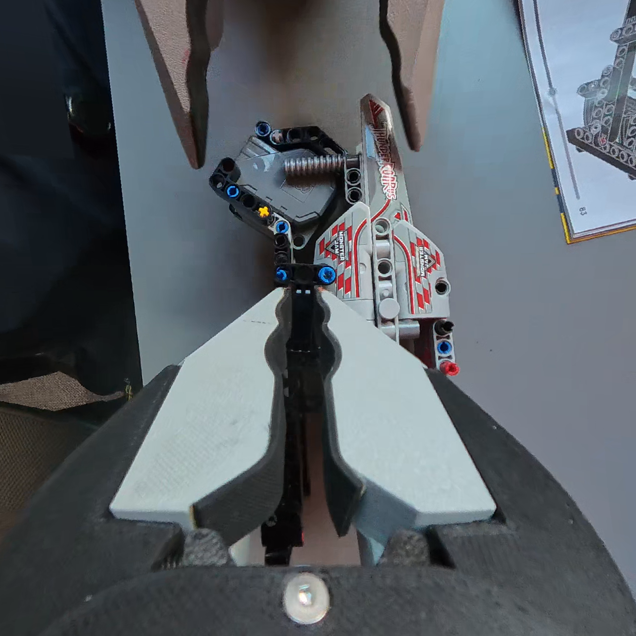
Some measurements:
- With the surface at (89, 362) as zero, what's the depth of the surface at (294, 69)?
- Looks like -136 millimetres.
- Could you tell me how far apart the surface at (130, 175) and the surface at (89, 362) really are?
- I'd say 199 millimetres.
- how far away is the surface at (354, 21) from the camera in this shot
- Maybe 216 millimetres.
